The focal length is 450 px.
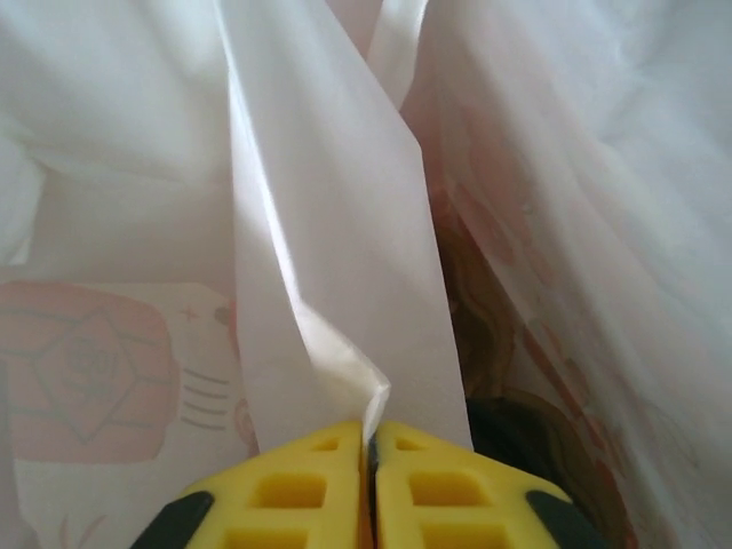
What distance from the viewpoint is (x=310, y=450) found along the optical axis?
0.250 ft

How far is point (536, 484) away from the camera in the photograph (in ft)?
0.21

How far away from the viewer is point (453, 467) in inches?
2.76

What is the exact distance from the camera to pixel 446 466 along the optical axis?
0.07 meters

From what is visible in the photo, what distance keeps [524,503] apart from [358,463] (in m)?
0.03

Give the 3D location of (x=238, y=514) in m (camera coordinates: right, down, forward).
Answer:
(-0.016, 0.031, 0.059)

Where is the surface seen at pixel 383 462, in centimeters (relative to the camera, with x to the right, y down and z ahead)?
(0.4, 3.0, 7.1)

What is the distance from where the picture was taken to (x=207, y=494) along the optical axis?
6.3 cm

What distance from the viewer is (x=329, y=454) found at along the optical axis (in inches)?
2.93

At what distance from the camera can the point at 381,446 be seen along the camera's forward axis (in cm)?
7.7

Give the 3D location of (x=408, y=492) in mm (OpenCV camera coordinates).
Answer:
(7, 31, 65)

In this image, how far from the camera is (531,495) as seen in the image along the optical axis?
6.1 cm

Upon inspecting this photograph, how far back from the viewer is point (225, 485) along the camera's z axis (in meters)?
0.07

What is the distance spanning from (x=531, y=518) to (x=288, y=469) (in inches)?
1.41
